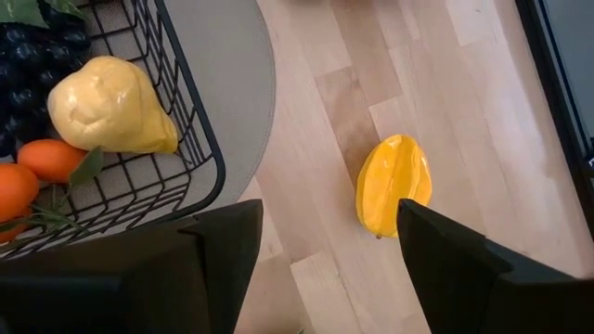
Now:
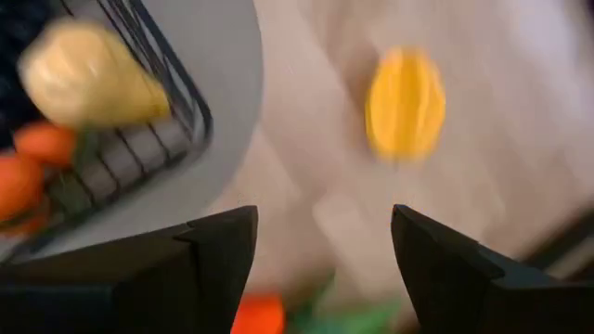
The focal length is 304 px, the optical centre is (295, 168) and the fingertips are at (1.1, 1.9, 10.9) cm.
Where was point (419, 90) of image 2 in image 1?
[412, 169]
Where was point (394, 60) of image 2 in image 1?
[393, 140]
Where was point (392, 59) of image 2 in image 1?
[390, 140]
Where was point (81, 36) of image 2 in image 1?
[115, 68]
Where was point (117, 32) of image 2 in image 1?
[146, 69]
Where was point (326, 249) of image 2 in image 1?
[297, 305]
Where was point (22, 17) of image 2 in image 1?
[64, 41]
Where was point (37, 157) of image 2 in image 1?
[35, 170]
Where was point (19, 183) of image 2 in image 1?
[10, 191]
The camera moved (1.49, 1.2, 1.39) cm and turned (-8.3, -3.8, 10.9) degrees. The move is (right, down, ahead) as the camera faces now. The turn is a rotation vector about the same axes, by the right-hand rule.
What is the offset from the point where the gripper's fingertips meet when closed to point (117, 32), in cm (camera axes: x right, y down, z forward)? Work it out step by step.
Match in image 1: (146, 69)
Lens distortion: small
Without the rotation = (146, 69) rotated by (8.3, 3.8, -10.9) degrees = (143, 52)
Disparity in x = 143 - 117 = 26 px
Pixels from centre = 143 - 295 = -152 px
Depth = (focal length * move right - pixels from centre * move ahead) / disparity = (304 * 1.49 - (-152) * 1.39) / 26 = (452.96 - (-211.28)) / 26 = 664.24 / 26 = 25.5 cm
Right of the camera ≈ -15.2 cm
Down from the camera ≈ -11.6 cm
Offset = (right, down, depth) - fingertips = (-15.2, -11.6, 25.5) - (1.1, 1.9, 10.9) = (-16.3, -13.5, 14.6) cm
Would closing now pinch that exact spot? no
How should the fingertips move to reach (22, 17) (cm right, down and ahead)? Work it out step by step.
Match in image 1: (64, 41)
Lens distortion: small
Without the rotation = (64, 41) rotated by (8.3, 3.8, -10.9) degrees = (58, 40)
Disparity in x = 58 - 22 = 36 px
Pixels from centre = 58 - 295 = -237 px
Depth = (focal length * move right - pixels from centre * move ahead) / disparity = (304 * 1.49 - (-237) * 1.39) / 36 = (452.96 - (-329.43)) / 36 = 782.39 / 36 = 21.7 cm
Right of the camera ≈ -19.7 cm
Down from the camera ≈ -10.9 cm
Offset = (right, down, depth) - fingertips = (-19.7, -10.9, 21.7) - (1.1, 1.9, 10.9) = (-20.8, -12.8, 10.8) cm
Would closing now pinch that exact spot? no
